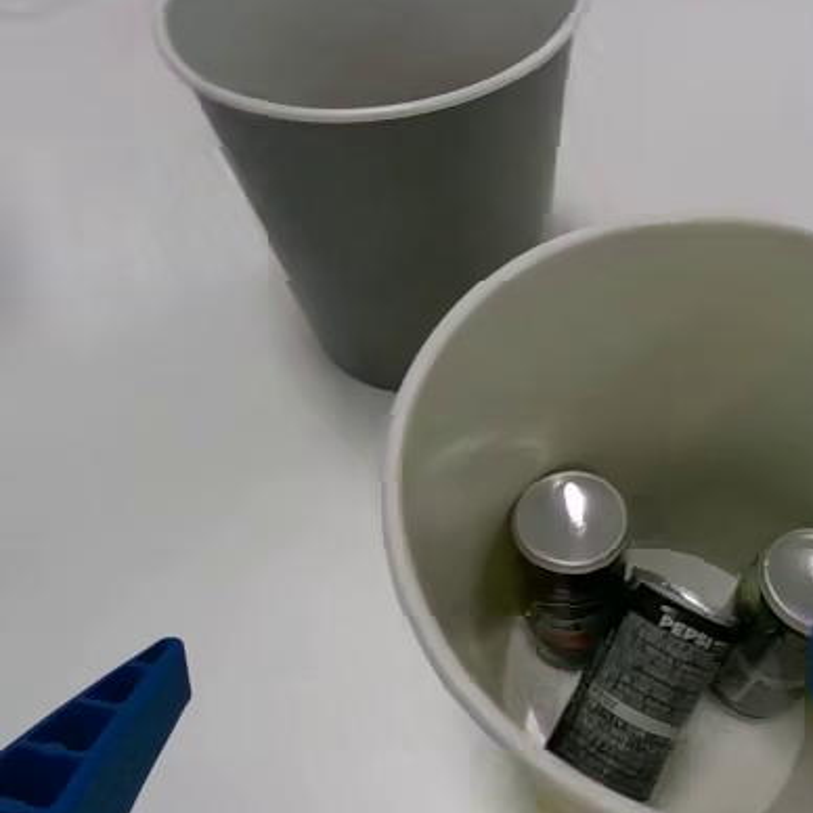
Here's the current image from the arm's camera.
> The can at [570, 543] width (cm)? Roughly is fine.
4 cm
